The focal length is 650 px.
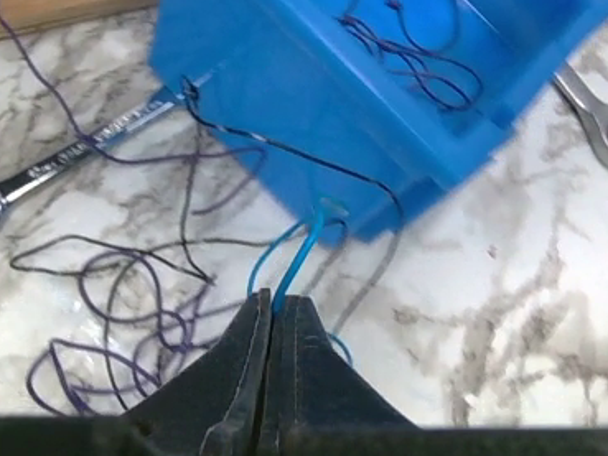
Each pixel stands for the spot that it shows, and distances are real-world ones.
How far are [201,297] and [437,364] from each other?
0.119 meters

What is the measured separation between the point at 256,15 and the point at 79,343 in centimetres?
14.7

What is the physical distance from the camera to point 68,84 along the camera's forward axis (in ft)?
0.996

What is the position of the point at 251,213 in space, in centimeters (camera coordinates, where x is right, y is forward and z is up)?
(-2.5, 31.0, 0.7)

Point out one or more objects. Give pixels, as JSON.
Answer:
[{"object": "cables", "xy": [109, 325]}]

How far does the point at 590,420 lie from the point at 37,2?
1.125ft

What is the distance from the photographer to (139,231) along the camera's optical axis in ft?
0.945

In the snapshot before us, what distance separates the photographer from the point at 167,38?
0.287 m

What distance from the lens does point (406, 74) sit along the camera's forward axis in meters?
0.373

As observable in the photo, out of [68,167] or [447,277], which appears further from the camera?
[447,277]

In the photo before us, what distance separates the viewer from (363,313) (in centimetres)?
31.0

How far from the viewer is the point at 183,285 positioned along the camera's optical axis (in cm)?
28.6

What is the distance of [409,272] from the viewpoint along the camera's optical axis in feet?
1.075

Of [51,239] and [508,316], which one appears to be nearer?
[51,239]

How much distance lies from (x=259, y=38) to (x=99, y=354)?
5.54 inches

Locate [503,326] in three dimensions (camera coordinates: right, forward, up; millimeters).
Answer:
(104, 335, -52)

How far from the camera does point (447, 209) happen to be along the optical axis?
35.1 cm
